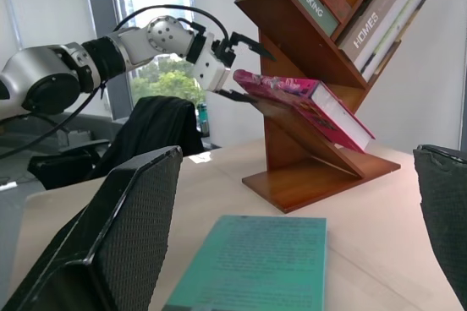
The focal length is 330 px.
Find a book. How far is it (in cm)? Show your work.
Pixel: (256, 270)
Endpoints: (186, 270), (324, 270)
Size in the image = 324 − 186 = 138 px
Actual size ≈ 15.6 cm
Depth = focal length × actual size / size in the image = 330 × 15.6 / 138 = 37.3 cm
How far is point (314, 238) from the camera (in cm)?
41.4
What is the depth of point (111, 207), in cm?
6.6
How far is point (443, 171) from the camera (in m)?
0.083
